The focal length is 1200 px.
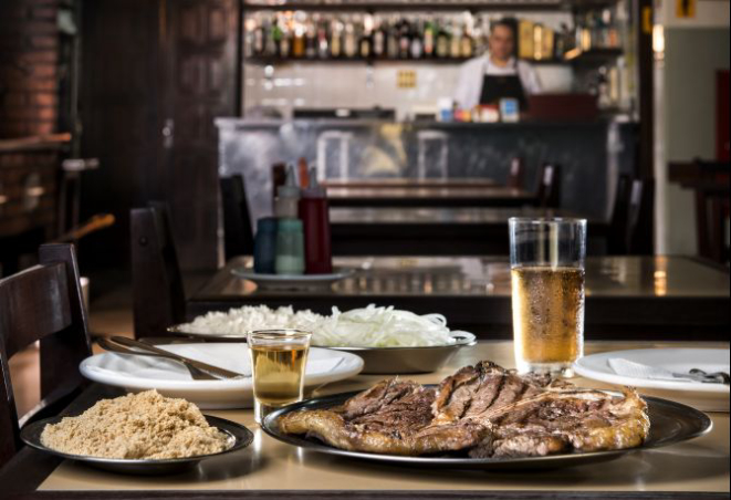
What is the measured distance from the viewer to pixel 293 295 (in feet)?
7.09

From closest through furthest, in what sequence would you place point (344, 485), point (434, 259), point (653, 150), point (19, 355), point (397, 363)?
point (344, 485), point (397, 363), point (434, 259), point (19, 355), point (653, 150)

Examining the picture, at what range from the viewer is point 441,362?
4.68 feet

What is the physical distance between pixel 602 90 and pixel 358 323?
8873 millimetres

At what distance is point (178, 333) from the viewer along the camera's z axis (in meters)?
1.54

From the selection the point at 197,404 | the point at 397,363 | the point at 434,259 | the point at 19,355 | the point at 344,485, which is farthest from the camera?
the point at 19,355

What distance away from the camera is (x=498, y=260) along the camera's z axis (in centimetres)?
281

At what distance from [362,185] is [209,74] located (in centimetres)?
377

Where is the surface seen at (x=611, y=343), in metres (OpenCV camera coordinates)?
(0.34, 0.13, 1.65)

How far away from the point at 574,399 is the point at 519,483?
10 cm

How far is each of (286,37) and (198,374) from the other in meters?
9.33

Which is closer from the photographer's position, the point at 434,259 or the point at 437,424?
the point at 437,424

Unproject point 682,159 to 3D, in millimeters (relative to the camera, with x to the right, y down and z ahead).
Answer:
(2364, -671, 8938)

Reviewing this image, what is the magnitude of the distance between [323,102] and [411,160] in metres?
2.08

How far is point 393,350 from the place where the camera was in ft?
4.55

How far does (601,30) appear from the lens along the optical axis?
9.75 metres

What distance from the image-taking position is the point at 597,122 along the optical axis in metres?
8.80

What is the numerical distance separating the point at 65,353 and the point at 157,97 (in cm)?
878

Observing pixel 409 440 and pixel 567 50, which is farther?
pixel 567 50

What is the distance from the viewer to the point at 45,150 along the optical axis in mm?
7777

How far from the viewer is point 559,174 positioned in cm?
588

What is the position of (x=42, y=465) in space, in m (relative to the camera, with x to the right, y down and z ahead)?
(-0.25, 0.17, 0.95)
